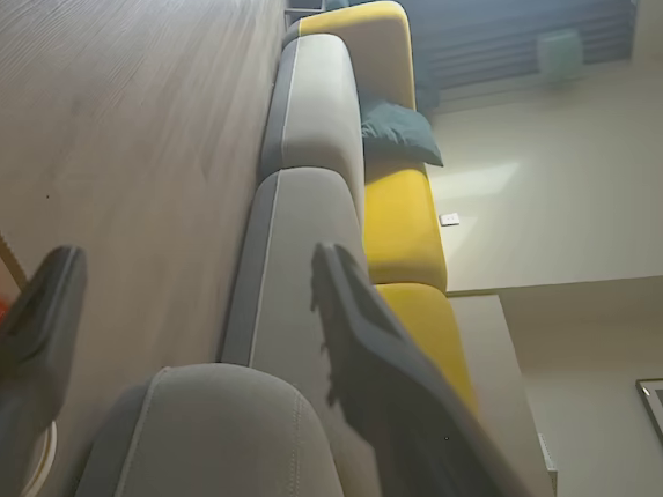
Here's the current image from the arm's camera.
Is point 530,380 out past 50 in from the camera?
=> yes
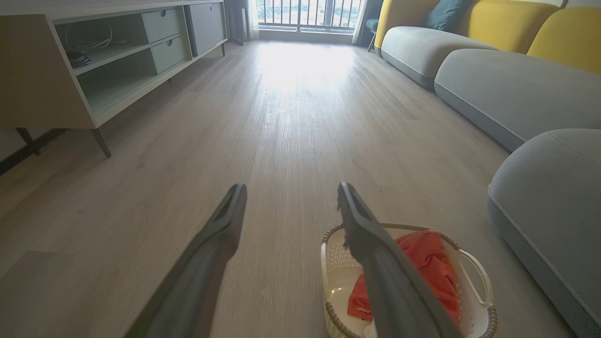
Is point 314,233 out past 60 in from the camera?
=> no
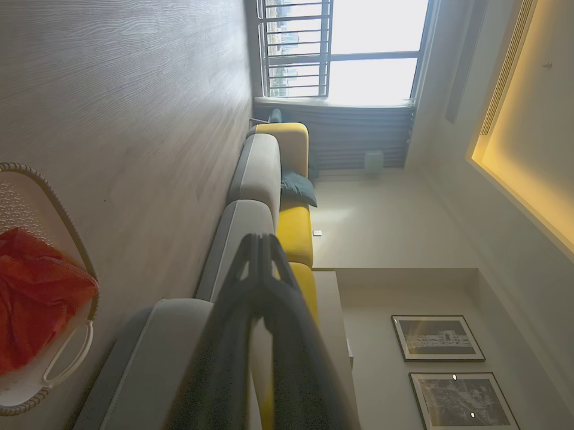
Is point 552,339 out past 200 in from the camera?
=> no
